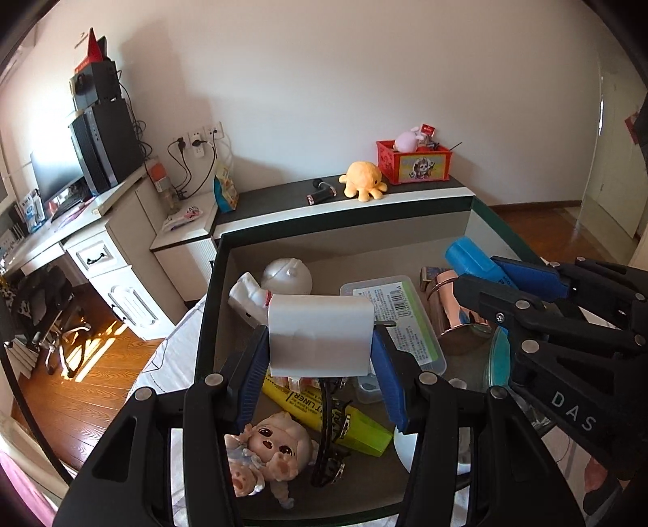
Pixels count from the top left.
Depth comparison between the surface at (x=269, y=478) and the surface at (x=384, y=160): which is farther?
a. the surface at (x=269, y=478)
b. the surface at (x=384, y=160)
b. the surface at (x=384, y=160)
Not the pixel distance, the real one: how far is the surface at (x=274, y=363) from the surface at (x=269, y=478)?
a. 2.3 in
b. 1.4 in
a. 2.3 in
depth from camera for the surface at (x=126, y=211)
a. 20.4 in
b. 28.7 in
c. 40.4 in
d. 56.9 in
b. 28.7 in
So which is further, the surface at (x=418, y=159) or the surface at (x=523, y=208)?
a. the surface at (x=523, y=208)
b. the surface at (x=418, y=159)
a. the surface at (x=523, y=208)
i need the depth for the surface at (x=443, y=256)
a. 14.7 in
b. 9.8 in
b. 9.8 in
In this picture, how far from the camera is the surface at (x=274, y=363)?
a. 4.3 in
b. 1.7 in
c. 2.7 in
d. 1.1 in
a. 4.3 in
